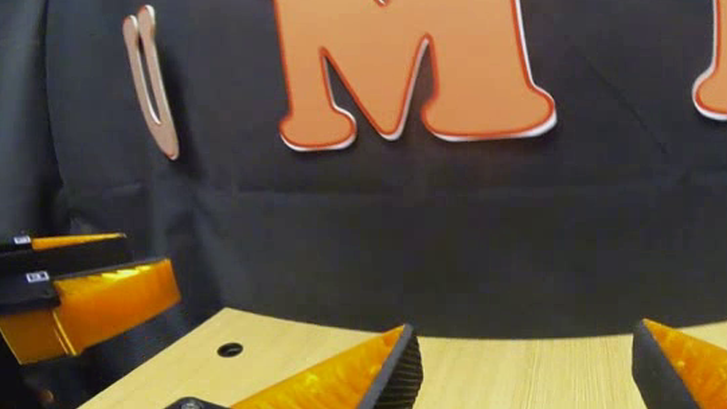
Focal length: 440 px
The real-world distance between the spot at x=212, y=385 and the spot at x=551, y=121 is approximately 71 centimetres.
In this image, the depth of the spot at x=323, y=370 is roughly 13 centimetres.
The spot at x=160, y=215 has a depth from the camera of 84 centimetres.
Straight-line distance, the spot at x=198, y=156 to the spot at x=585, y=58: 62 centimetres.
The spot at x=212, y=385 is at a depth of 66 centimetres.
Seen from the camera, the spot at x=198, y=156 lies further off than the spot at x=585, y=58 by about 33 centimetres.
